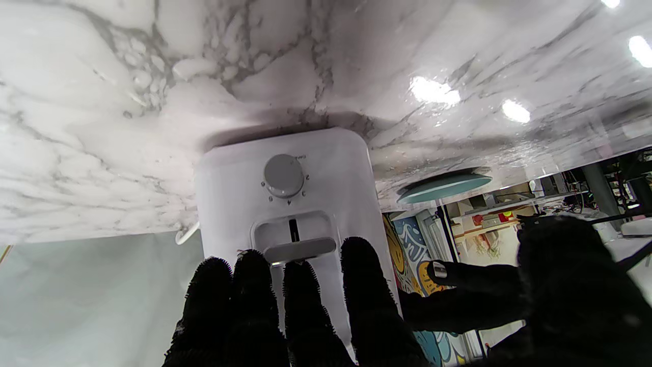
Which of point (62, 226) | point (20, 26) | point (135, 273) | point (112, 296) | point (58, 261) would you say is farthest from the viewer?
point (135, 273)

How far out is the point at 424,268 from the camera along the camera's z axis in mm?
1256

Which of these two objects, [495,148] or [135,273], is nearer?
[495,148]

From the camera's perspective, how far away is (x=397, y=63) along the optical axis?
165 mm

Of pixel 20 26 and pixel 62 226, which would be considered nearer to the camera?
pixel 20 26

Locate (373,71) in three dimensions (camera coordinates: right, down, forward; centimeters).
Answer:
(3.2, -6.9, 16.7)

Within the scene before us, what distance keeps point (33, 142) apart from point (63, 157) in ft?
0.078

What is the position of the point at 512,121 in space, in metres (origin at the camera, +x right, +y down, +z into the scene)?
(0.209, -0.070, 0.298)

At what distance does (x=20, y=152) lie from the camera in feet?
0.576

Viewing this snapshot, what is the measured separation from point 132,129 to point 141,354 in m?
0.735

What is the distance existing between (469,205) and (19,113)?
2896mm

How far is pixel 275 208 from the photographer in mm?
181

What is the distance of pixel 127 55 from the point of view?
121 mm

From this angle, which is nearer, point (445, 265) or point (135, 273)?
point (445, 265)

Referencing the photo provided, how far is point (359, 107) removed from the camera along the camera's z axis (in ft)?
0.679

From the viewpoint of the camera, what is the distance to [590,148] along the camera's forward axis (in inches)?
20.65

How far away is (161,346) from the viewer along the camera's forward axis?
2.342 ft

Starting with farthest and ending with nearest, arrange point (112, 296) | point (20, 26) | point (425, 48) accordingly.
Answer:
point (112, 296) → point (425, 48) → point (20, 26)

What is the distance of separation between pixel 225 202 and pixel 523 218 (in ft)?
10.036

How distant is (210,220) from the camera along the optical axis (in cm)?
18.1

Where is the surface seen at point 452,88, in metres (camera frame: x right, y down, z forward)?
(0.099, -0.072, 0.206)

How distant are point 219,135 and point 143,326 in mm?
716

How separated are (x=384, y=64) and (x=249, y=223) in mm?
127
